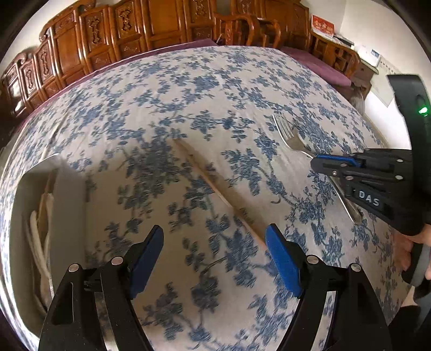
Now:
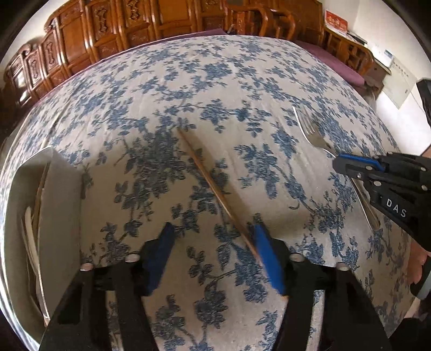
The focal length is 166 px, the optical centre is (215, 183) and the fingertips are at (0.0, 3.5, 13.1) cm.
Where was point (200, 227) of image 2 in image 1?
[193, 221]
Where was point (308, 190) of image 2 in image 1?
[288, 187]
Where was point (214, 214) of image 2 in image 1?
[204, 210]
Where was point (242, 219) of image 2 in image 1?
[230, 213]
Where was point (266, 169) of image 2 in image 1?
[249, 170]
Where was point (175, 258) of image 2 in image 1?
[172, 249]
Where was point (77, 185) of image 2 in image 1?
[81, 190]
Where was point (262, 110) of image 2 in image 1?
[246, 119]
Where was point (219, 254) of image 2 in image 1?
[211, 244]
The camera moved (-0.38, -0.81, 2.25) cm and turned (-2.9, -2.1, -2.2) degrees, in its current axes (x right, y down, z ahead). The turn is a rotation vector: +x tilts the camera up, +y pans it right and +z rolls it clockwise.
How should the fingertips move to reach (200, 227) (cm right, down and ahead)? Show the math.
Match in image 1: (193, 221)
Lens distortion: small
With the camera's turn undone = (193, 221) rotated by (2.9, 2.1, 2.2) degrees = (198, 211)
Parallax in y = 211 - 227 = -16 px
Pixels from centre = 211 - 183 = 28 px
Depth = (focal length * move down - pixels from centre * move ahead) / parallax = (166 * (-0.81) - 28 * 2.25) / (-16) = (-134.46 - 63) / (-16) = -197.46 / (-16) = 12.3 cm
Right of the camera = (x - centre x) * depth / focal length = (200 - 215) * 12.3 / 166 = -1.1 cm
Down from the camera = (y - centre y) * depth / focal length = (227 - 183) * 12.3 / 166 = 3.3 cm
From the fingertips = (right, down, depth) - fingertips = (-1.1, 3.3, 12.3) - (0.0, 3.5, 13.1) = (-1.1, -0.2, -0.8) cm
Between the fingers? yes
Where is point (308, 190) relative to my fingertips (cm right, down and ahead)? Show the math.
Match in image 1: (288, 187)
Lens distortion: too large to triangulate
Depth by eye ~ 13.9 cm
Right of the camera ~ 8.8 cm
Down from the camera ~ 0.7 cm
From the fingertips = (right, down, depth) - fingertips = (8.8, 0.7, 13.9) - (0.0, 3.5, 13.1) = (8.8, -2.8, 0.8) cm
Between the fingers? no
